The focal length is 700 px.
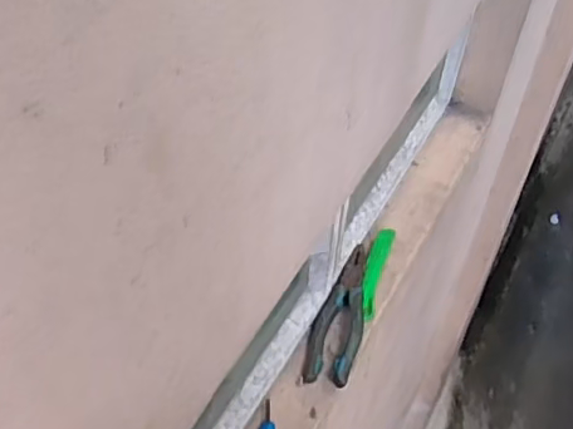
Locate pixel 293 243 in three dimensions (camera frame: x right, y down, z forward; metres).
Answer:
(0.004, 0.017, 0.404)

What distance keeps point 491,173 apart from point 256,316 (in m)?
1.44

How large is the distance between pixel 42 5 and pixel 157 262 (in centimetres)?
11.8

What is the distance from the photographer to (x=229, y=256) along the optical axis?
32.1cm

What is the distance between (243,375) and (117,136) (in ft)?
2.01

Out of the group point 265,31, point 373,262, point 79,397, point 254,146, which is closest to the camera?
point 79,397

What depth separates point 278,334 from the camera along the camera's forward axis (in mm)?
816

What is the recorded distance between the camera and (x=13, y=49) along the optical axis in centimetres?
14.9

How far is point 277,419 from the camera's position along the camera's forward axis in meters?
0.78

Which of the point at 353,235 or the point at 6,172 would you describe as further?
the point at 353,235

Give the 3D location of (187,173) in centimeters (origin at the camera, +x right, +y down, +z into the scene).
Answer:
(-3.5, -1.4, 24.7)

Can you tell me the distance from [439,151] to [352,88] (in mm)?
746

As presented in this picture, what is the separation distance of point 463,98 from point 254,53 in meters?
0.95

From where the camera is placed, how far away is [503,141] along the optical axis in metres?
1.66

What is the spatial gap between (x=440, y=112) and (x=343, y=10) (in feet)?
2.73

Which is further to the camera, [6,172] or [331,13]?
[331,13]

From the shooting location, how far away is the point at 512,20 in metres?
1.05

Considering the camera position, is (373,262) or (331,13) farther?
(373,262)

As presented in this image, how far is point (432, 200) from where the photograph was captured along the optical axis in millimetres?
1026

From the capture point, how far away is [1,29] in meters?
0.14

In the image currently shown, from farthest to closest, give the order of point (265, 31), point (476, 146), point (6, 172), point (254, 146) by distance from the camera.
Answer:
point (476, 146) > point (254, 146) > point (265, 31) > point (6, 172)

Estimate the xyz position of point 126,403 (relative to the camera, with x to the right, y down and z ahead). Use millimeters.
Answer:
(-64, 76, 278)

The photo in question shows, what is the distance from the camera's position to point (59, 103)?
0.17 metres
